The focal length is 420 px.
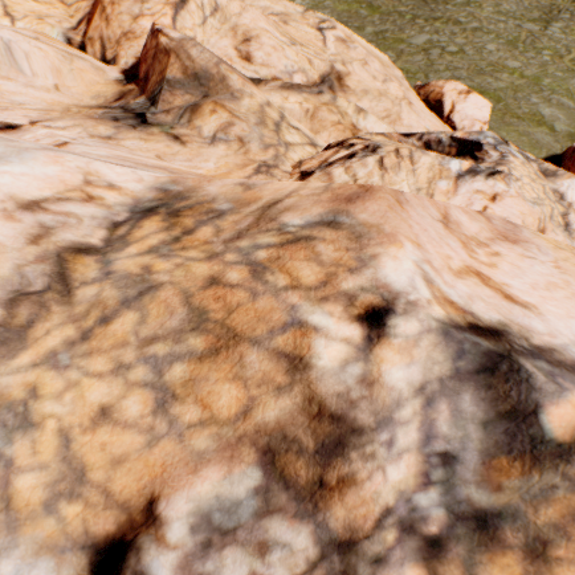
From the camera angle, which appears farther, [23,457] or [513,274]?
[513,274]

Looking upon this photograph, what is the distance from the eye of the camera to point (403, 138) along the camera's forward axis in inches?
396

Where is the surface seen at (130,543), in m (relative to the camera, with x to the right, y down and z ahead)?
(-0.78, 1.26, 2.09)

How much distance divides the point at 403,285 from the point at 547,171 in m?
8.49

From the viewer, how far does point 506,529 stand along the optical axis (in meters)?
2.65

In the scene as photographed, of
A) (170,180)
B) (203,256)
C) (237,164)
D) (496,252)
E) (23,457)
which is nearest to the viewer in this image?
(23,457)

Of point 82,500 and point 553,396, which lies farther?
point 553,396

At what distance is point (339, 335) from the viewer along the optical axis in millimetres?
2648

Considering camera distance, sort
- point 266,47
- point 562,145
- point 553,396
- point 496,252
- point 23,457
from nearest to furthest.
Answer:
point 23,457 < point 553,396 < point 496,252 < point 266,47 < point 562,145

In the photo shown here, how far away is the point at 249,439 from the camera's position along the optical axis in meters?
2.33

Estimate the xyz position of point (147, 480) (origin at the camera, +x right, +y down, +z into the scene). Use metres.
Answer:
(-0.75, 1.02, 2.25)

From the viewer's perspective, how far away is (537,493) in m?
2.63

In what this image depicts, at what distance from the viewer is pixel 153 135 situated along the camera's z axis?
933 centimetres

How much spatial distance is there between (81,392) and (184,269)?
3.60 ft

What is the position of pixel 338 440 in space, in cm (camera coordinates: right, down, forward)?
(28, 86, 246)

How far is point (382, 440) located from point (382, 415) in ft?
0.50

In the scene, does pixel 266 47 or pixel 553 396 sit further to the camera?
pixel 266 47

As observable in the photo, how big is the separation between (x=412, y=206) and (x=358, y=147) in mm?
5016

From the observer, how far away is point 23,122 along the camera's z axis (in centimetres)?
843

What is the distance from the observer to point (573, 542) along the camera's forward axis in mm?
2613

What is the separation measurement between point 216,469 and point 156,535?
1.34 ft

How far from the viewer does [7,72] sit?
10.4 m

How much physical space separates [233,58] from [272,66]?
1305 mm
